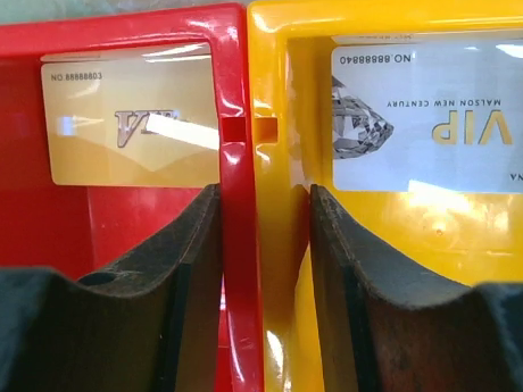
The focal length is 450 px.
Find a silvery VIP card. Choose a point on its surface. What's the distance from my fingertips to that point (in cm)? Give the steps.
Where the fingertips would meet: pixel (268, 196), depth ≈ 14.9 cm
Silvery VIP card: pixel (466, 115), depth ≈ 15.6 cm
Forward = object depth - fingertip depth = 15.6 - 14.9 = 0.7 cm
Right of the fingertips ≈ 6.9 cm
Down from the fingertips ≈ -2.7 cm
Distance = sqrt(forward^2 + right^2 + down^2) = sqrt(0.7^2 + 6.9^2 + (-2.7)^2) = 7.4 cm
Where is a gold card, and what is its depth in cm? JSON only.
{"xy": [131, 117], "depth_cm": 16.9}
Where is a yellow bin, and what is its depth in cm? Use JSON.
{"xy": [480, 234], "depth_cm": 21.0}
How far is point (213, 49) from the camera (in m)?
0.13
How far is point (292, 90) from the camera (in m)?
0.13
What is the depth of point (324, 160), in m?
0.17
